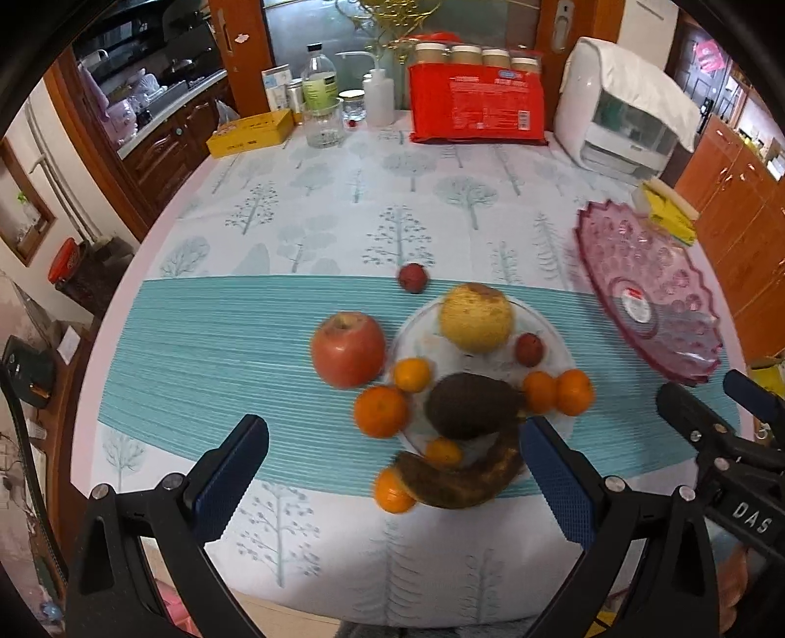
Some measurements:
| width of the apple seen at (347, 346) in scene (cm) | 6 |
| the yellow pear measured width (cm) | 7 |
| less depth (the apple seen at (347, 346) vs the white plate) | apple |
